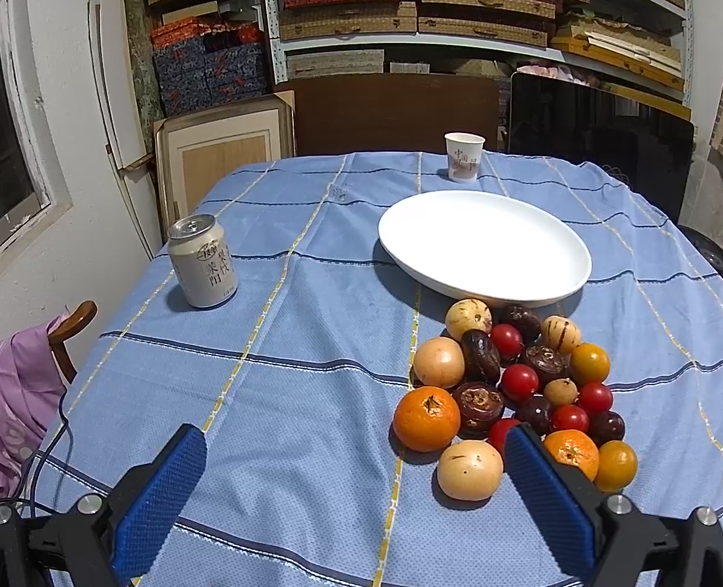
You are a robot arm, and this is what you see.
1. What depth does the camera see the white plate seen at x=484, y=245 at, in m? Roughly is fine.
0.44 metres
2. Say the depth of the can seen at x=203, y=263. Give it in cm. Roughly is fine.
34 centimetres
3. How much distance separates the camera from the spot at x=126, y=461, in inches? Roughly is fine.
9 inches
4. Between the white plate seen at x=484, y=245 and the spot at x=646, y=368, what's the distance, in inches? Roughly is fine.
10 inches
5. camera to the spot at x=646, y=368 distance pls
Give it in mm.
274 millimetres
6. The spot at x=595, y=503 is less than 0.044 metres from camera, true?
No
